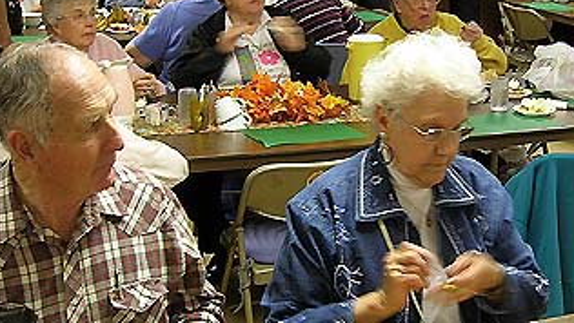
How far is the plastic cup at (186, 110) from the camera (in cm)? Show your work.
Edges: (188, 87), (187, 128)
Actual size ≈ 13.1 cm
Size in the image = √((188 − 187)² + (128 − 87)²) = 41 px
Focal length ≈ 1100 px
Depth = focal length × actual size ÷ size in the image = 1100 × 13.1 ÷ 41 = 351.5 cm
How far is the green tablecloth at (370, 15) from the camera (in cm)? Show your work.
Edges: (355, 13), (388, 14)
Actual size ≈ 18.6 cm
Size in the image = √((388 − 355)² + (14 − 13)²) = 33 px
Depth = focal length × actual size ÷ size in the image = 1100 × 18.6 ÷ 33 = 620.0 cm
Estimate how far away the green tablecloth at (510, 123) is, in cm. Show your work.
Edges: (469, 125), (553, 118)
Actual size ≈ 28.5 cm
Size in the image = √((553 − 469)² + (125 − 118)²) = 84 px
Depth = focal length × actual size ÷ size in the image = 1100 × 28.5 ÷ 84 = 373.2 cm
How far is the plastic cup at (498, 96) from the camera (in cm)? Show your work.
Edges: (499, 75), (499, 111)
Actual size ≈ 12.9 cm
Size in the image = 111 − 75 = 36 px
Depth = focal length × actual size ÷ size in the image = 1100 × 12.9 ÷ 36 = 394.2 cm
